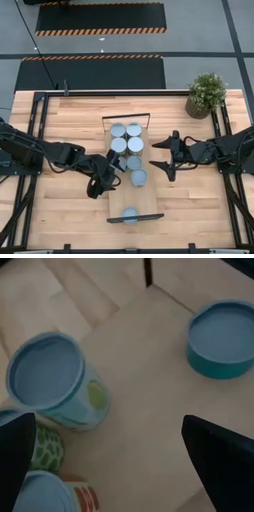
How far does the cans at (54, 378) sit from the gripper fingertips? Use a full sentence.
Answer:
From the end effector fingertips to the cans at (54, 378) it is 9.1 cm.
